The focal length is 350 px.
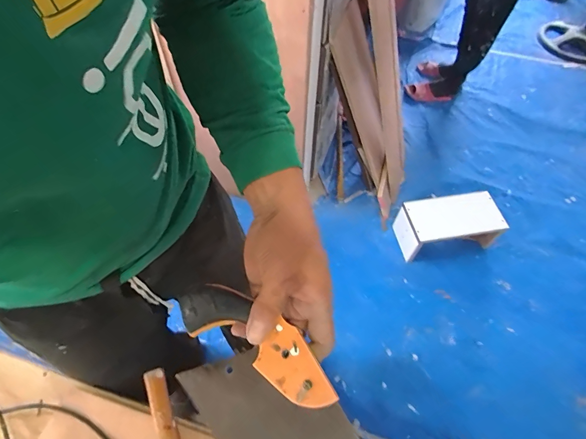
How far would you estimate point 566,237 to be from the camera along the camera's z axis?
5.069ft

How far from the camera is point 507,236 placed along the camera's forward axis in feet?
5.019

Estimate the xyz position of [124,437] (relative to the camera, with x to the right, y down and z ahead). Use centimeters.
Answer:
(-26.9, 34.9, 56.6)

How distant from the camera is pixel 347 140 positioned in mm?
1747

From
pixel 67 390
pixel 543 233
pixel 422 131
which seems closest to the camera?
pixel 67 390

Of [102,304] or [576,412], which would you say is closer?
[102,304]

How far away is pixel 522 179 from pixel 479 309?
0.784 meters

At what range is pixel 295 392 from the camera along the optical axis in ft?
0.981

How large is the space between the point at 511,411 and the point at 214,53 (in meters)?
1.392

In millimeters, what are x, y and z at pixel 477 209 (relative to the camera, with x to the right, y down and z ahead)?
(743, -41, 1423)

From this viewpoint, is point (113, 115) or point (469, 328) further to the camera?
point (469, 328)

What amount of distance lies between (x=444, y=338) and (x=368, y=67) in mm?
1072

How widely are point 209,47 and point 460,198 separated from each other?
1360 mm

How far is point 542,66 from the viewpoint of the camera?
2251 mm

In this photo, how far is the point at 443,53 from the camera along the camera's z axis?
2359 mm

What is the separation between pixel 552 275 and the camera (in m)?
1.437

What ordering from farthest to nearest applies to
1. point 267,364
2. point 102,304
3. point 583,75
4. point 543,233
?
point 583,75, point 543,233, point 102,304, point 267,364

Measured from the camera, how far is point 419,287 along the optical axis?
1.405 metres

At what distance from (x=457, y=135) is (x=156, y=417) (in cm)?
193.2

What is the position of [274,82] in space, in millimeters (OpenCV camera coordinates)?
(-18, -137, 353)

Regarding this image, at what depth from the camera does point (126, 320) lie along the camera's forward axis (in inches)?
20.96

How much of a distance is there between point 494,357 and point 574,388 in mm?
265

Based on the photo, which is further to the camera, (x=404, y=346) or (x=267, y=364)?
(x=404, y=346)
